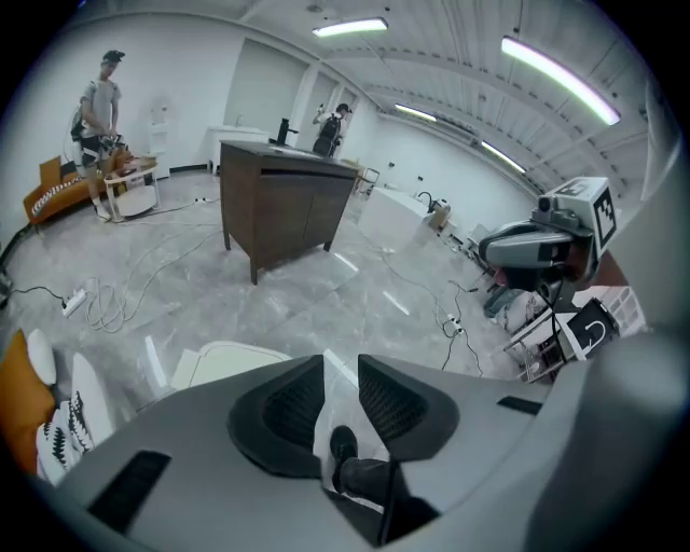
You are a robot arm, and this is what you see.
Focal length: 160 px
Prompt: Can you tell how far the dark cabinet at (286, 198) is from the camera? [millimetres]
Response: 749 mm.

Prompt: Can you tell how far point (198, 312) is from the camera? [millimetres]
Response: 711 mm.

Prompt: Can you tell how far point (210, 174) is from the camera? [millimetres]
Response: 2041 mm.

